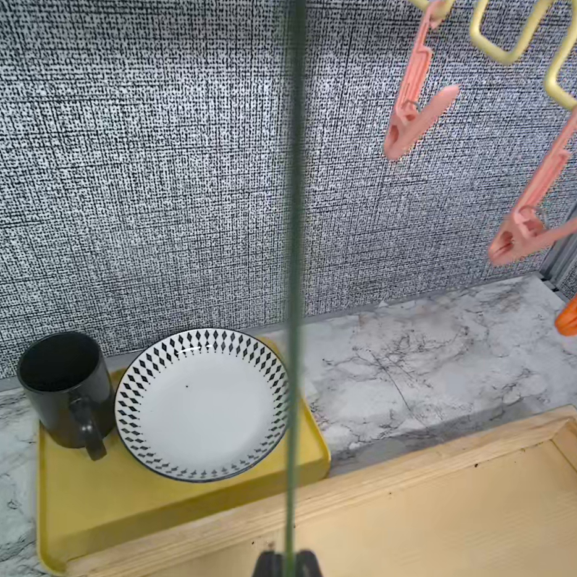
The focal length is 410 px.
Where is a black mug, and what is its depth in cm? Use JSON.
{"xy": [62, 365], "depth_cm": 45.2}
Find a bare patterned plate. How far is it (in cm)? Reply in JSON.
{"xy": [201, 391], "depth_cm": 51.4}
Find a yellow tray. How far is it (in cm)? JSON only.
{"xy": [107, 501], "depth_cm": 42.1}
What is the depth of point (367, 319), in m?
0.64
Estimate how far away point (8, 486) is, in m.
0.43
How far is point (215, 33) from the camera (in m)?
0.39
